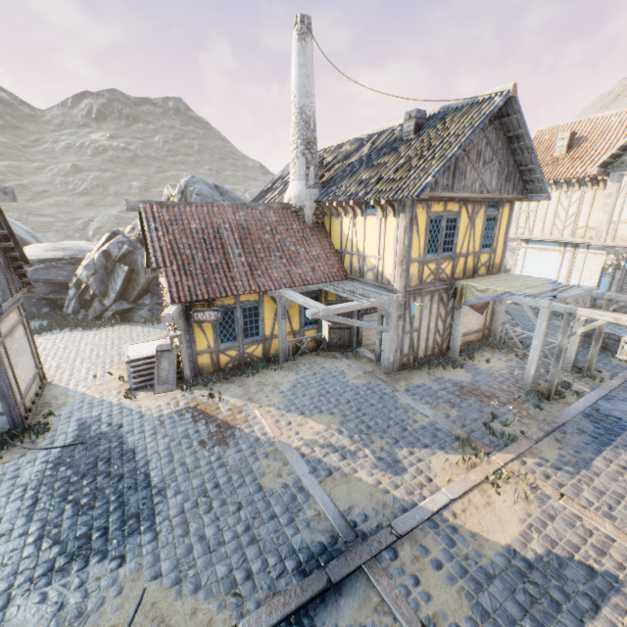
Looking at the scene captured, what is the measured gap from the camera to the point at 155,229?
999 centimetres

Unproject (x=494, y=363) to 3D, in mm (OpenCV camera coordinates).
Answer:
(6815, 1902, 11820)

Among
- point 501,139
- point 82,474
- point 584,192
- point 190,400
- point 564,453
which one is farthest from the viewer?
point 584,192

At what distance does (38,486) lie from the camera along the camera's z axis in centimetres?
664

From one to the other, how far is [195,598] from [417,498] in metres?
4.23

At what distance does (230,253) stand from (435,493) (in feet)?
29.3

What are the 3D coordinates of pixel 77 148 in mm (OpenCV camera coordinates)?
(-53267, -37320, 70875)

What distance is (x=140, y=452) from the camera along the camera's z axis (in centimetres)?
757

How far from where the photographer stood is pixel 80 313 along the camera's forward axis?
54.8 ft

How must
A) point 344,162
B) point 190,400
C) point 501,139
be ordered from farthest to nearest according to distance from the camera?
point 344,162, point 501,139, point 190,400

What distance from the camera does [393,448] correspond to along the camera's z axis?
765cm

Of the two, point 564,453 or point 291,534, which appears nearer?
point 291,534

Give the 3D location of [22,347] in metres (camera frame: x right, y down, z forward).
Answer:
(-8.54, 0.99, 9.19)

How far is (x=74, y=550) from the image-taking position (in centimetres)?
538

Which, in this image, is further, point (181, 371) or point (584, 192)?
point (584, 192)

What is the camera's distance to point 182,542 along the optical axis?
5.50m

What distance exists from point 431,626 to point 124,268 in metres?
18.1

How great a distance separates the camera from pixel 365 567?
5.08m

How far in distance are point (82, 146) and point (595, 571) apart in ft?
321

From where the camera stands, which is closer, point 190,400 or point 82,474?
point 82,474

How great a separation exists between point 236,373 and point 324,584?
7036 mm

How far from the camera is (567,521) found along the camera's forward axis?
582cm

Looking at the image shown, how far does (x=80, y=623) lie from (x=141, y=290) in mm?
14991
